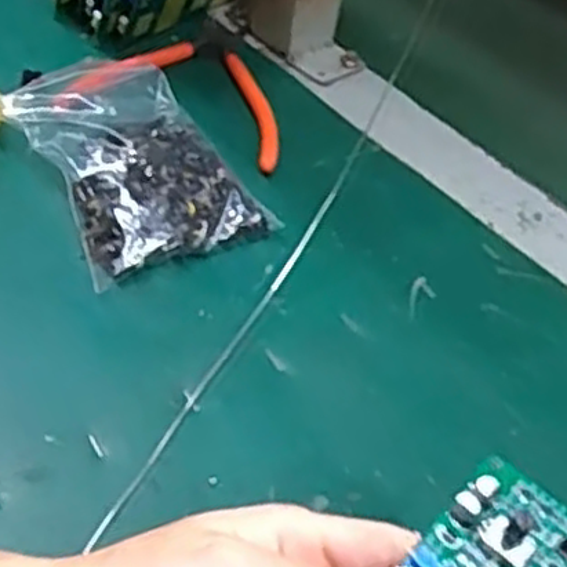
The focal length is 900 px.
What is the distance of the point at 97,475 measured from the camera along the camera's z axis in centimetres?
37.0

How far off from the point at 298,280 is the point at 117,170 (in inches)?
4.22

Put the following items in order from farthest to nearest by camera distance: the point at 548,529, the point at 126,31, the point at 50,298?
the point at 126,31 > the point at 50,298 > the point at 548,529

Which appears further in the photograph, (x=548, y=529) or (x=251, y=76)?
(x=251, y=76)

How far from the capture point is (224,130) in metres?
0.51

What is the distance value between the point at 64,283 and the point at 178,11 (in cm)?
23.5

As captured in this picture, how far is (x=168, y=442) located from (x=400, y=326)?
12.8 cm

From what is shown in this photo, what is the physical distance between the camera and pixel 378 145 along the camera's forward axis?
52.8 cm

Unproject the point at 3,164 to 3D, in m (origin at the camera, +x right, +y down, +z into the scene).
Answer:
(-0.156, -0.065, 0.481)

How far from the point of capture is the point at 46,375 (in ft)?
1.29

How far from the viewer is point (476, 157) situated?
1.776 ft

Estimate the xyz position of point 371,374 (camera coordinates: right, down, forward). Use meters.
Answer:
(0.038, 0.040, 0.428)

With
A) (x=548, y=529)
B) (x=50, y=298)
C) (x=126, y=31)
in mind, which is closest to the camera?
(x=548, y=529)

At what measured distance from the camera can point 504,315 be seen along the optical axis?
1.517 feet

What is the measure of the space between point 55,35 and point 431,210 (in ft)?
0.90

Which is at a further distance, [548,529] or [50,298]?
[50,298]

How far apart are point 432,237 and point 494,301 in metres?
0.04

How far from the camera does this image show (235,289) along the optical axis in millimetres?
442

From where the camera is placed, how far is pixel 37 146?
1.542ft

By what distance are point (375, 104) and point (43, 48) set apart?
8.76 inches

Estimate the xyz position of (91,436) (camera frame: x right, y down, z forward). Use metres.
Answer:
(-0.081, 0.064, 0.381)

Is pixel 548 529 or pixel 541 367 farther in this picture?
pixel 541 367

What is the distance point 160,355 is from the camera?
16.23 inches
